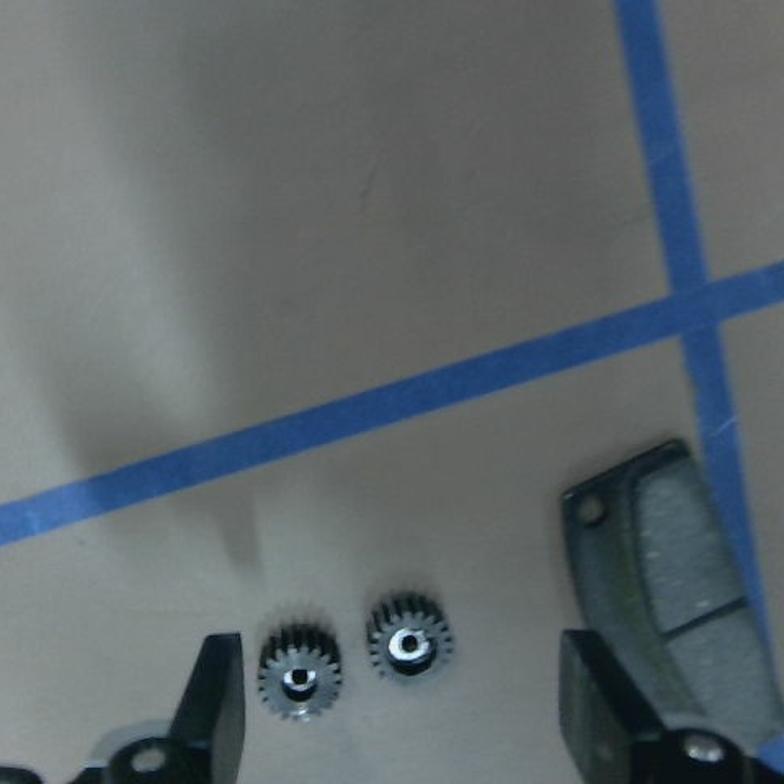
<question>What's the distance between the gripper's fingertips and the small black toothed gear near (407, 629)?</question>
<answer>0.037 meters</answer>
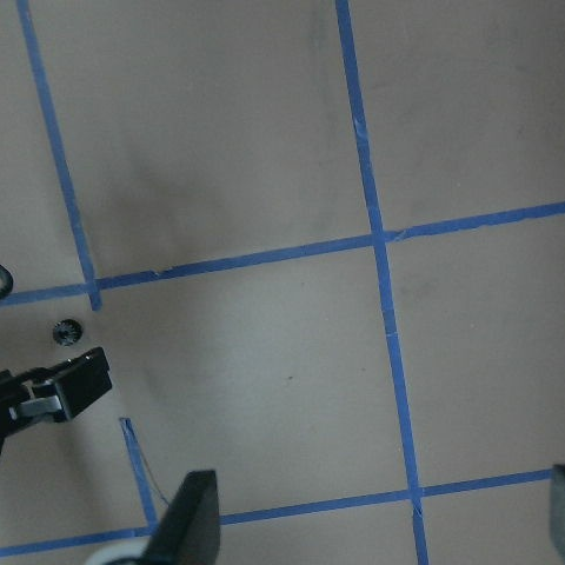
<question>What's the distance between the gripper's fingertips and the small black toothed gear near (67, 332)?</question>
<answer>0.395 meters</answer>
